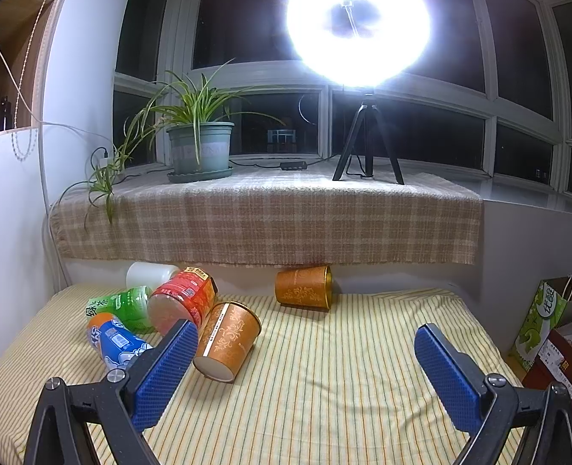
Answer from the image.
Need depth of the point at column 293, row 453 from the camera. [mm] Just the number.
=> 184
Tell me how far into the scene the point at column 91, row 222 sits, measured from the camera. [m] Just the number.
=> 0.440
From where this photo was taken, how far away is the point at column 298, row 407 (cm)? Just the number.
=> 24.0
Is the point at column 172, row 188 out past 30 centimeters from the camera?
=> yes
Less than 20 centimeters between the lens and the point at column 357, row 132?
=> no
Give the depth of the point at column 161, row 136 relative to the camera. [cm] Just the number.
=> 105.3
